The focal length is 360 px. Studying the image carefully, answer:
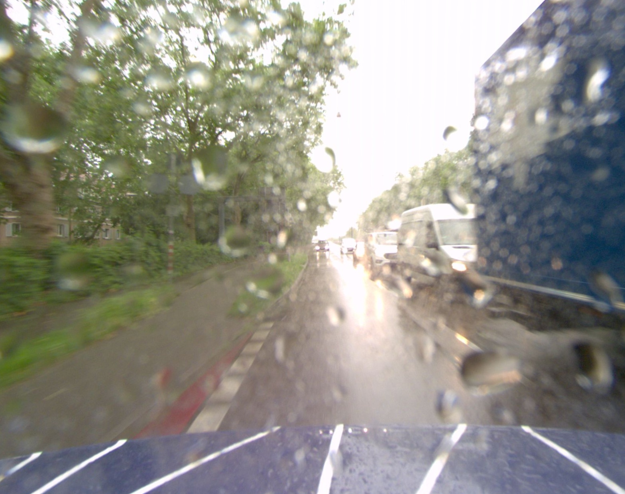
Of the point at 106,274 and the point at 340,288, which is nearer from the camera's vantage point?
the point at 106,274

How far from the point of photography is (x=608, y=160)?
262cm

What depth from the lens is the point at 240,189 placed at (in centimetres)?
3434

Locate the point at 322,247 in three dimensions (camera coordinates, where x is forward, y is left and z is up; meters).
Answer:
(54.74, -1.79, -0.03)

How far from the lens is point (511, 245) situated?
406 cm

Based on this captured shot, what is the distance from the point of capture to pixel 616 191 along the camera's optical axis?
2.58 meters

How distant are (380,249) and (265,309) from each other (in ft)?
31.8

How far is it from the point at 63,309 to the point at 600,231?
33.2ft

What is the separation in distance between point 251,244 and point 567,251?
1287 inches

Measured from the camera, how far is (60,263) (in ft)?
30.8

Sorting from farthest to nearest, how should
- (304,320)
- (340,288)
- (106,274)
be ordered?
1. (340,288)
2. (106,274)
3. (304,320)

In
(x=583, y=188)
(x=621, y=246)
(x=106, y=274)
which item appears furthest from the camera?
(x=106, y=274)

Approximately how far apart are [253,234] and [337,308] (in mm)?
25512

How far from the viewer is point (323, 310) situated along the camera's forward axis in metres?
8.79

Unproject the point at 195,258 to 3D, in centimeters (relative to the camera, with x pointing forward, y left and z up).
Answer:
(1866, 570, -59)

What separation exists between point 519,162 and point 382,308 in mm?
5404

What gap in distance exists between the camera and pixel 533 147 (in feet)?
11.8

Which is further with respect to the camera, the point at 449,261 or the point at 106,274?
the point at 106,274

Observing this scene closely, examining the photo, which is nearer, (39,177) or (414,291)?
(39,177)

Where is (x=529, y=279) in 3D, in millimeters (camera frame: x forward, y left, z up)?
(3720, -2343, -349)

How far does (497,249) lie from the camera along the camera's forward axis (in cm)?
440

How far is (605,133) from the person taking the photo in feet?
8.77

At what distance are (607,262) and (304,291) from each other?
10115mm
